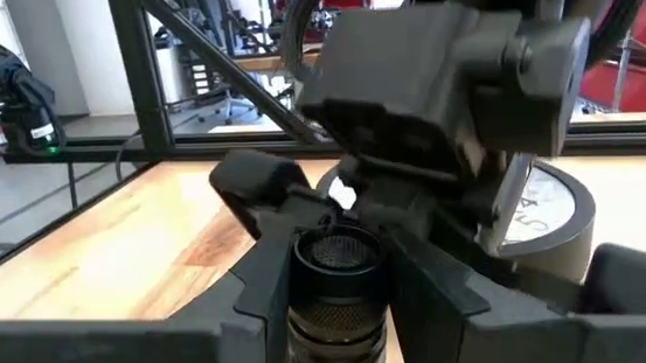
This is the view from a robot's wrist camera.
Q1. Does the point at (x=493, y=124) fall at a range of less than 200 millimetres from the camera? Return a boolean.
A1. true

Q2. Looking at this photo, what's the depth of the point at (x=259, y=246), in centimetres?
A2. It's roughly 8.8 centimetres from the lens.

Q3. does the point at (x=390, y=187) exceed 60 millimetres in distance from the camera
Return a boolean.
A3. true

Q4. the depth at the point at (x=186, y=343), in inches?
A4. Maybe 1.4 inches.

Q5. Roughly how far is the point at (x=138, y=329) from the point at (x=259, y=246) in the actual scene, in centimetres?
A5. Roughly 5.4 centimetres in a straight line.

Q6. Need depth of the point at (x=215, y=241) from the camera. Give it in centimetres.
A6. I'd say 35.5 centimetres.

